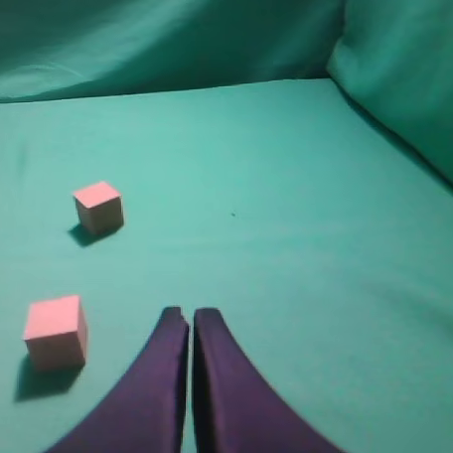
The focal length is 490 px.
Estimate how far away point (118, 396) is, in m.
0.077
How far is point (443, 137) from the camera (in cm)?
43.1
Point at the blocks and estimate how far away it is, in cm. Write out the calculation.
Location: (99, 207)
Edge pixels: (92, 185), (108, 231)
Apparent size = sqrt((108 - 92)^2 + (231 - 185)^2) = 49 px
Actual size ≈ 4.2 cm
Depth = focal length * actual size / apparent size = 490 * 4.2 / 49 = 42.0 cm
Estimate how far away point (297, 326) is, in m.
0.309
